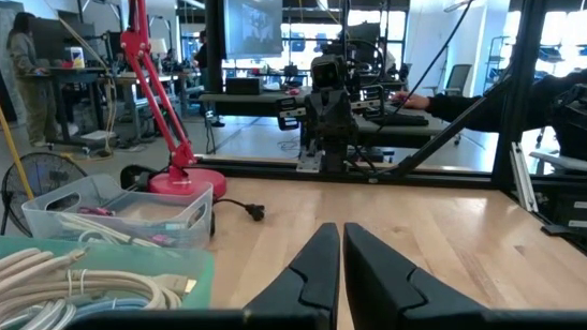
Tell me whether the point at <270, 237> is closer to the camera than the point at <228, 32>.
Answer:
yep
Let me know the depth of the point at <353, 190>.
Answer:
71.6 centimetres
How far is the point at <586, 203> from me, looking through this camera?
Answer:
70.1 centimetres
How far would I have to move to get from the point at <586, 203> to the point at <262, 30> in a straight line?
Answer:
101.1 centimetres
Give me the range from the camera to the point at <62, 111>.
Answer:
438.9 centimetres
